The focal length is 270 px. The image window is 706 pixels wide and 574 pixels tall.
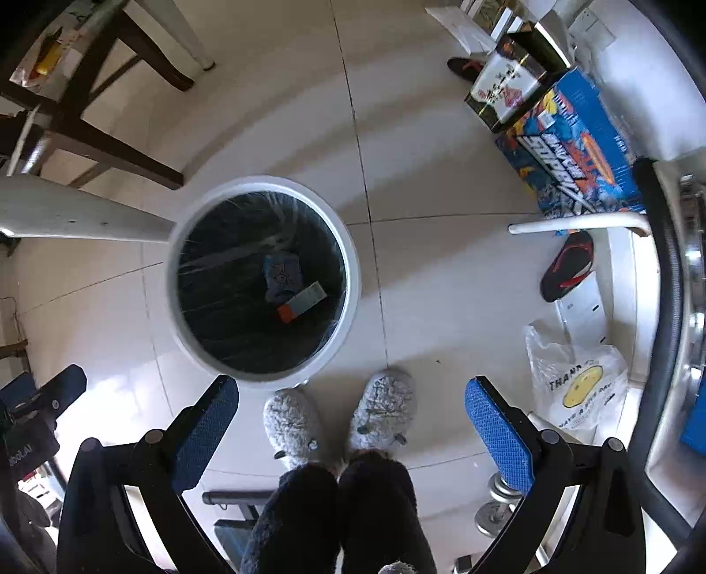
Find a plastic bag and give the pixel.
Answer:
[578,384]

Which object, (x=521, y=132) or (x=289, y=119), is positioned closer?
(x=521, y=132)

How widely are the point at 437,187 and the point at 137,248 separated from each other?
778 millimetres

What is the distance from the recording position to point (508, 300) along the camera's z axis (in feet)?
1.806

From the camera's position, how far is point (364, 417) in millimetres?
511

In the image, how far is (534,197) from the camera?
20.61 inches

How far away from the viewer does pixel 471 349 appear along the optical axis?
0.561 meters

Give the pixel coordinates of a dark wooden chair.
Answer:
(116, 151)

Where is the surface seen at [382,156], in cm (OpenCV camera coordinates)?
(7.1, -31.6, 53.5)

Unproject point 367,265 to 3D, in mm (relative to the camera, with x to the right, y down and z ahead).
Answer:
(36, -72, 554)

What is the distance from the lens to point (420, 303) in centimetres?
55.7

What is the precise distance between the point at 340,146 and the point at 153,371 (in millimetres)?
753

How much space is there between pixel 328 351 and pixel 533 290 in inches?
21.12

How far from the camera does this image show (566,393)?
46.4cm

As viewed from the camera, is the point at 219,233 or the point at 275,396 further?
the point at 275,396

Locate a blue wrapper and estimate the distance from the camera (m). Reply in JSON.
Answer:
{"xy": [283, 272], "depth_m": 0.479}

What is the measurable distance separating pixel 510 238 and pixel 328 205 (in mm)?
475

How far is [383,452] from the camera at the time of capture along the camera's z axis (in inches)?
19.61

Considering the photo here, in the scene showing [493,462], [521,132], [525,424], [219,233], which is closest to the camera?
[525,424]

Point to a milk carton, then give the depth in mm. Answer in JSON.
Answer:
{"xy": [302, 301], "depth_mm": 461}

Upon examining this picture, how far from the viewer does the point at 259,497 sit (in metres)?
0.586

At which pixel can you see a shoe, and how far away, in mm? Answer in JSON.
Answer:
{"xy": [567, 265], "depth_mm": 519}
